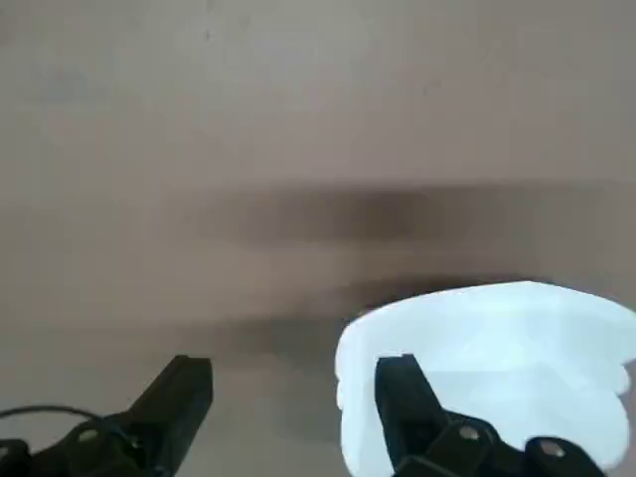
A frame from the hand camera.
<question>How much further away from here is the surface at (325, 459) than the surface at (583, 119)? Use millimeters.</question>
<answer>68</answer>
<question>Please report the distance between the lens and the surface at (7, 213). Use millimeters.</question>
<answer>204</answer>
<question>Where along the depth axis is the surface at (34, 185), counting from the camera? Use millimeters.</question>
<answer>199</answer>
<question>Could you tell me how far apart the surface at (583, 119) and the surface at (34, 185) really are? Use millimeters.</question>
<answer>280</answer>
